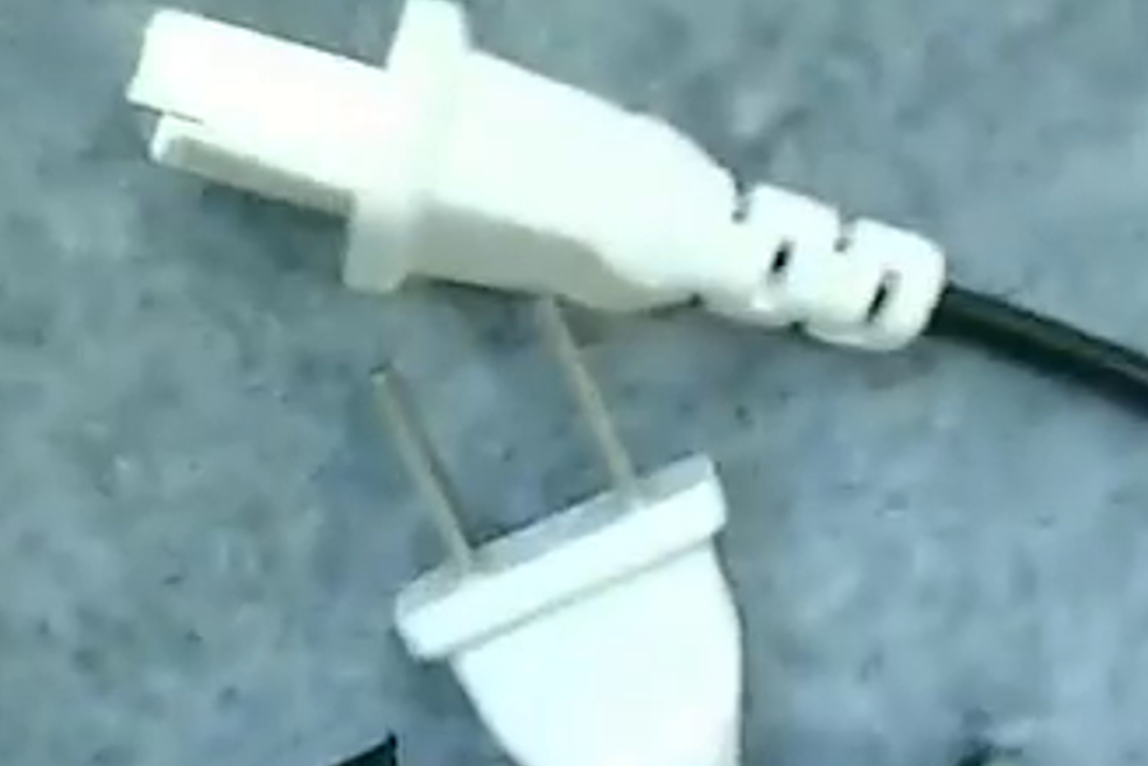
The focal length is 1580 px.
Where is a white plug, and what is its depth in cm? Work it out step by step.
Location: (470, 169)
Edges: (151, 20), (772, 328)
Span in the image = sqrt((772 - 151)^2 + (328 - 20)^2) = 693 px
Real span: about 4.6 cm
Depth = focal length * real span / span in the image = 1580 * 4.6 / 693 = 10.5 cm
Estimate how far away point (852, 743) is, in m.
0.111
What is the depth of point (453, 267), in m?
0.107
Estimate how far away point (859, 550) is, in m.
0.108
